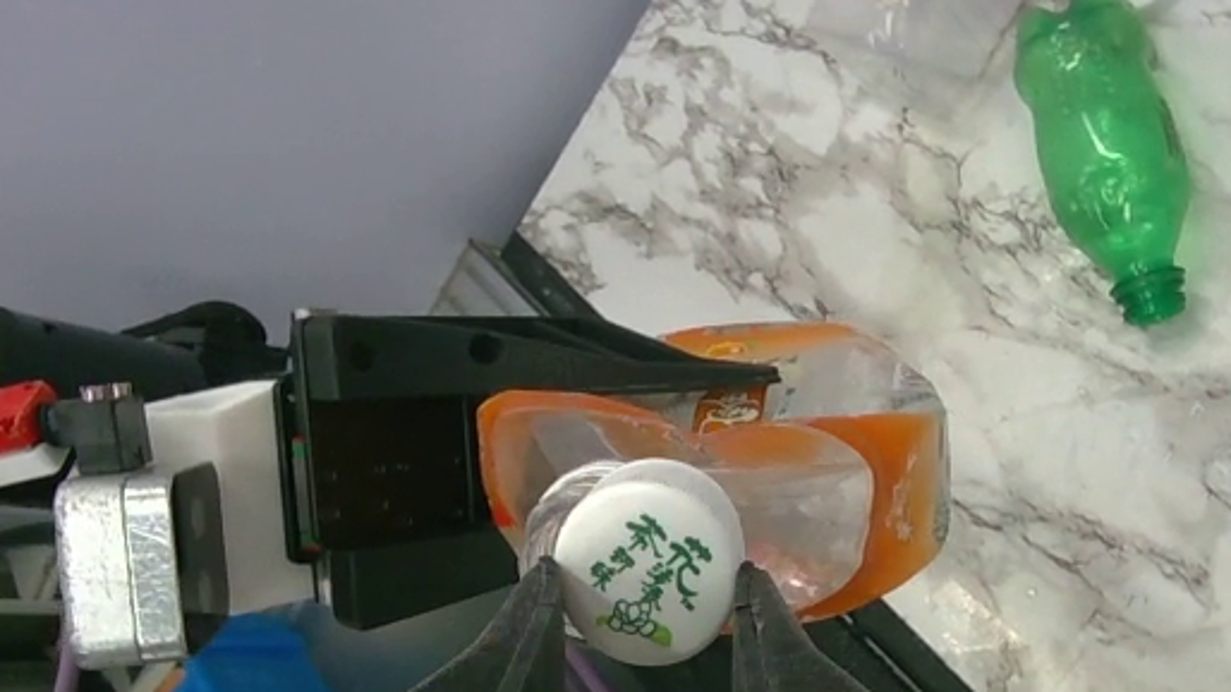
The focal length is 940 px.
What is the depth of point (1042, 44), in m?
0.436
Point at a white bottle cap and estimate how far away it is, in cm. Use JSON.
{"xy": [652, 544], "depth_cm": 14.3}
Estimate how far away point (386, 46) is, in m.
0.630
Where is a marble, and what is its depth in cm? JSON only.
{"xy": [1201, 556], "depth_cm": 42.3}
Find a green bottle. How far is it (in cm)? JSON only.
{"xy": [1110, 149], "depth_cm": 41.7}
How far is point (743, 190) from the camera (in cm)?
61.1
